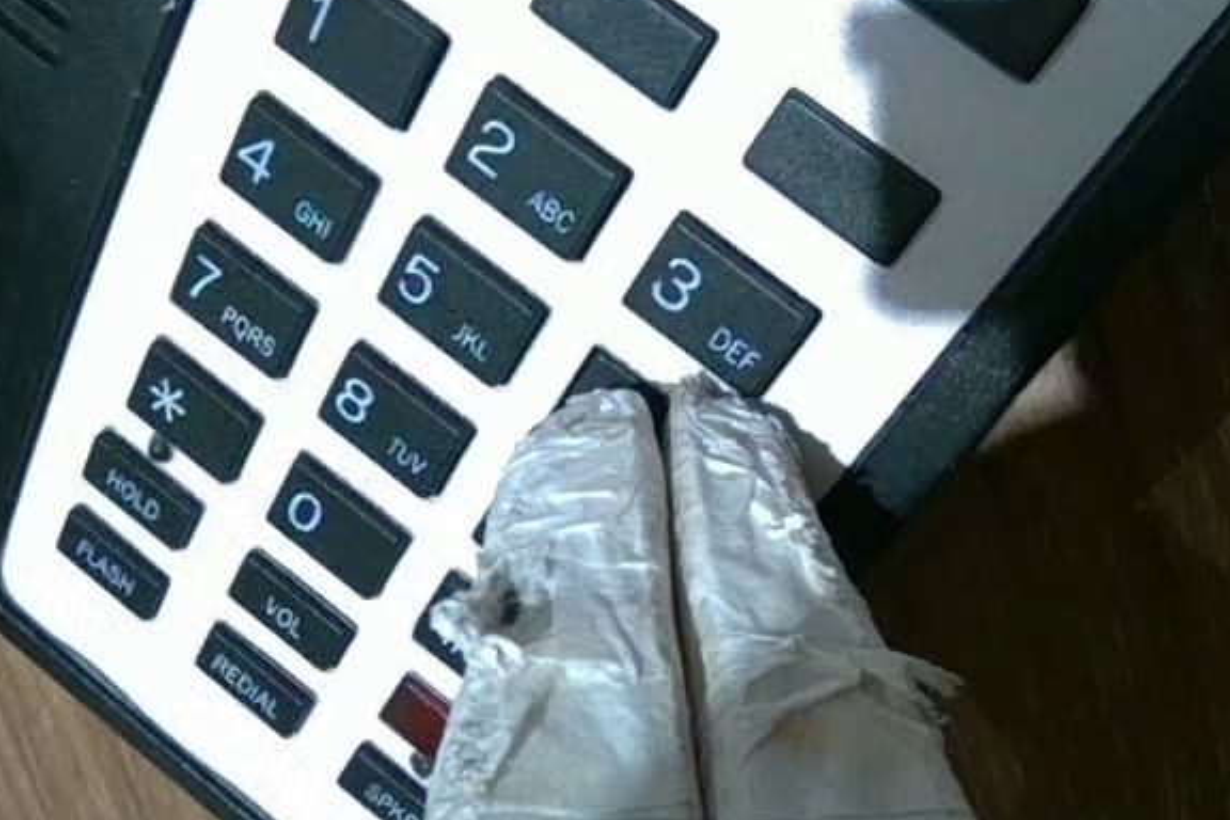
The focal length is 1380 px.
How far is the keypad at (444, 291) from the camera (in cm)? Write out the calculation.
Actual size ≈ 1.5 cm
Opposite edges: (398, 256), (526, 352)
Size in the image = √((526 − 398)² + (352 − 256)²) = 160 px
Distance from the camera = focal length × actual size ÷ size in the image = 1380 × 1.5 ÷ 160 = 12.9 cm
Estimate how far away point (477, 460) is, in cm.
13.1
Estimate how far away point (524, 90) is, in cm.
11.4
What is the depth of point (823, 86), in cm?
10.3
